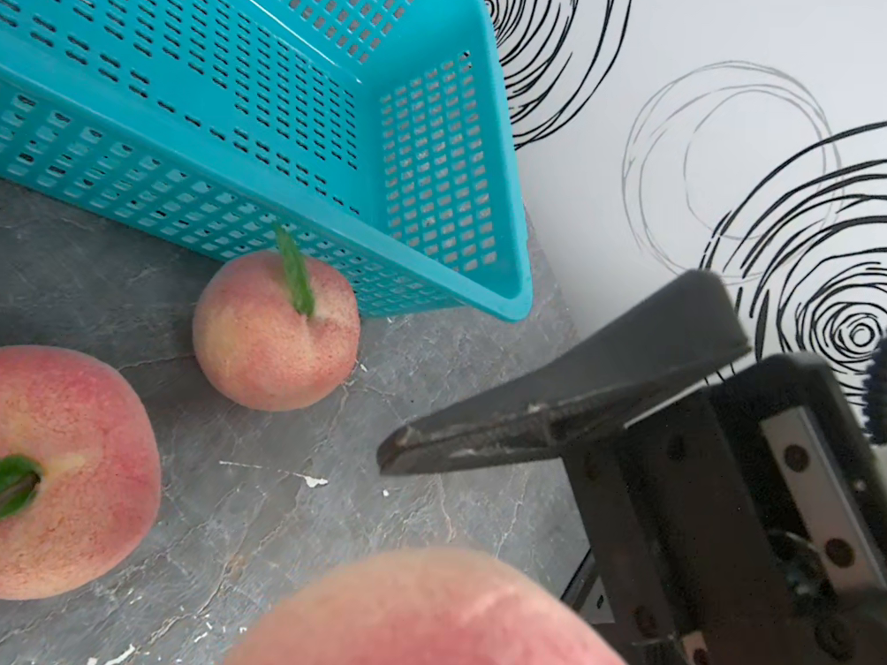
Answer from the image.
To sit in the horizontal centre of the image, should the pink peach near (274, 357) move right or left? -> right
In the displayed image, does the pink peach lie down or up relative to the teal basket near (221, 70)? -> down
Given a 10 cm finger opening, is the pink peach narrow enough? -> yes
